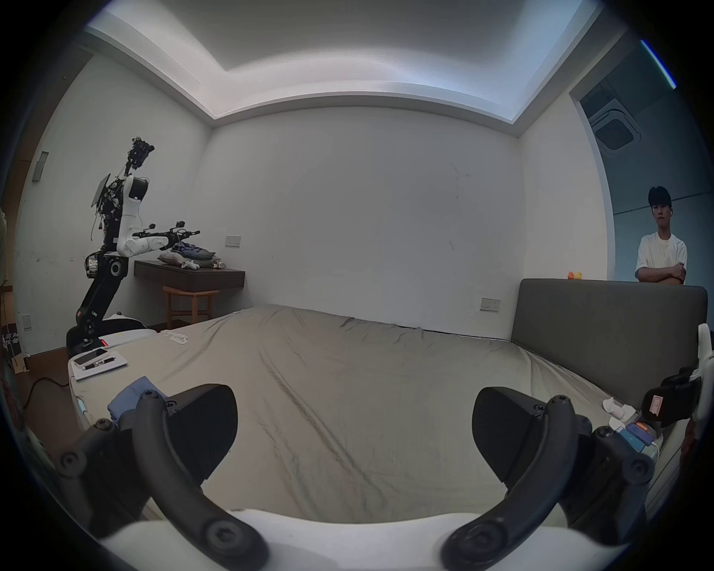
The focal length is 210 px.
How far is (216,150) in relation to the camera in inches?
63.57

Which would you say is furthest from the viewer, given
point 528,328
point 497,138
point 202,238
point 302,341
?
point 202,238

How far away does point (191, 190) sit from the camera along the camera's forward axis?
164.5cm

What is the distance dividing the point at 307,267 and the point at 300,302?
0.890 ft

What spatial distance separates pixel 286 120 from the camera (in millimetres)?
1513

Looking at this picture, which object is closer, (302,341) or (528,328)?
(302,341)

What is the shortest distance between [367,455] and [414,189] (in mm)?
1575

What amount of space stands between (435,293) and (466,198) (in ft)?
2.523

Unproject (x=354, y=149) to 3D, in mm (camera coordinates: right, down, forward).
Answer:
(-24, -1086, 1459)

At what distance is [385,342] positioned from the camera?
107.1cm

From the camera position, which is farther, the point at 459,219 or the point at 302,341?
the point at 459,219

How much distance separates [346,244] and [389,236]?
1.031ft

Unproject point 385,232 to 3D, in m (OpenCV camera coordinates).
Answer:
(0.203, -0.387, 1.466)

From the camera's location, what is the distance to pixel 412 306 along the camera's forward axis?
4.823 ft

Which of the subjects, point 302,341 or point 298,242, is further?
point 298,242

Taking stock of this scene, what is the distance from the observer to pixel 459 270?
141.9 centimetres

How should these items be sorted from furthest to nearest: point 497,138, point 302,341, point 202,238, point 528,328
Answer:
point 202,238, point 497,138, point 528,328, point 302,341

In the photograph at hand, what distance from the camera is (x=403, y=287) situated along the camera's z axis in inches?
57.93

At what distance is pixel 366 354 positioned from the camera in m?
0.878

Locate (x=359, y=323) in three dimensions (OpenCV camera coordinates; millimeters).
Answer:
(12, 249, 1401)

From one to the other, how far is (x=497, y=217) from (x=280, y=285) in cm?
178.5

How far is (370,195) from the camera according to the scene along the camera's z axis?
146.5 centimetres

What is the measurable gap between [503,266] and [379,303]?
39.77 inches
